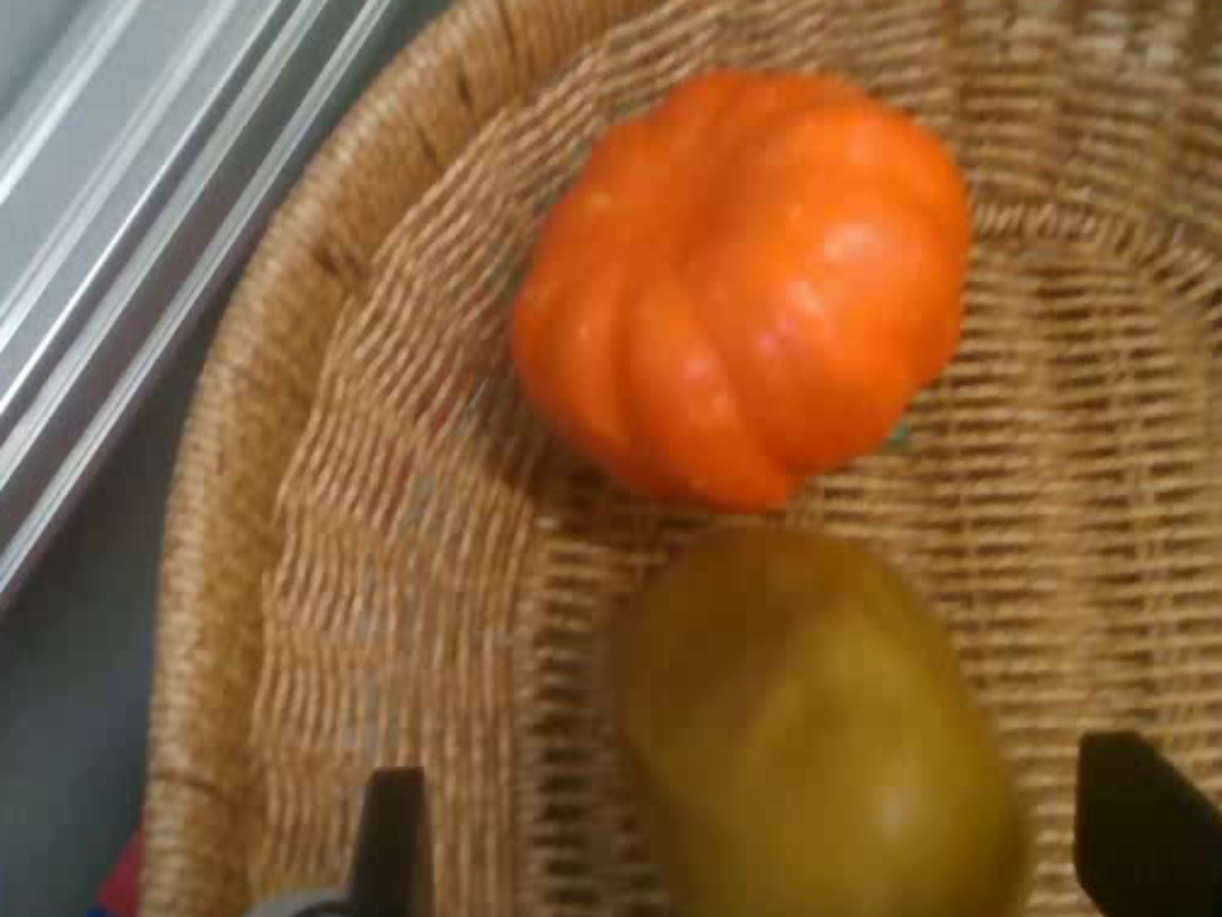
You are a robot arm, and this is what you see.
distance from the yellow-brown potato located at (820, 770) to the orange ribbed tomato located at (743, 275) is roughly 81 mm
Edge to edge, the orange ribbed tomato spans 74 mm.
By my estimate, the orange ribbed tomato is 242 mm from the camera.
